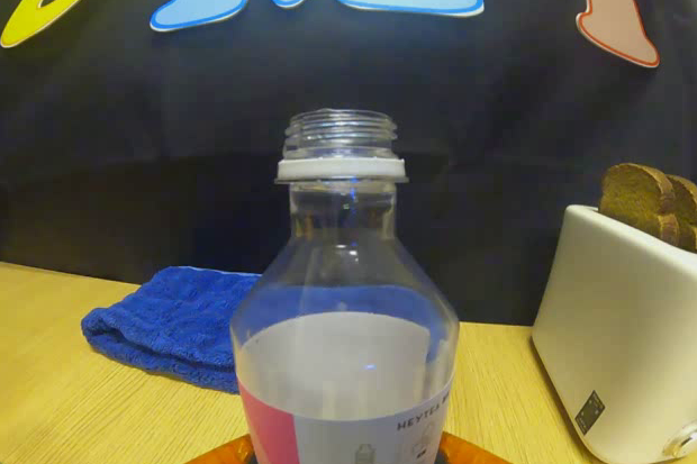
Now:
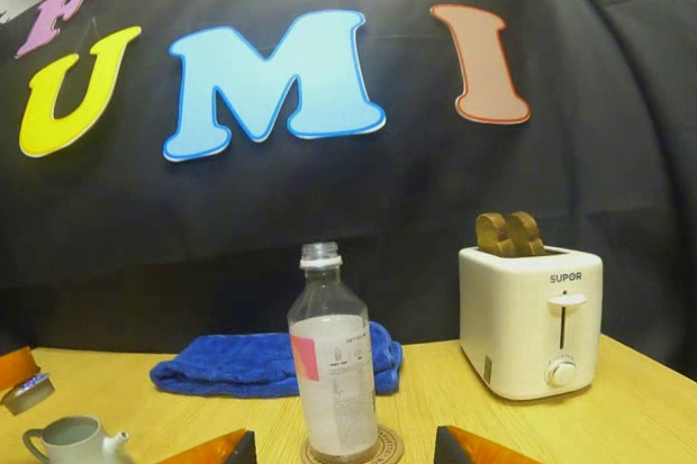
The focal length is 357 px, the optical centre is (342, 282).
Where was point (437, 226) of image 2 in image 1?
[532, 161]
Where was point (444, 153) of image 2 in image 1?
[554, 71]
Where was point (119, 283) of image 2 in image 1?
[78, 195]
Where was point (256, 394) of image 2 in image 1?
[218, 385]
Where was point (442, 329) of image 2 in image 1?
[507, 306]
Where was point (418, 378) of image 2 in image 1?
[470, 391]
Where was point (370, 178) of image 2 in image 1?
[449, 75]
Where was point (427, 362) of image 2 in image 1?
[484, 355]
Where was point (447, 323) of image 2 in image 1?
[518, 299]
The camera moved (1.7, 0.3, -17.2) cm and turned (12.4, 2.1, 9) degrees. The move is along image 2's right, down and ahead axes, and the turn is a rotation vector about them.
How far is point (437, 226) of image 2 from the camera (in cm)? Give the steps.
In image 1: (532, 161)
Lens distortion: too large to triangulate
Estimated depth: about 48.5 cm
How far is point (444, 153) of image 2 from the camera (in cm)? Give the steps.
In image 1: (554, 71)
Lens distortion: too large to triangulate
Estimated depth: about 46.7 cm
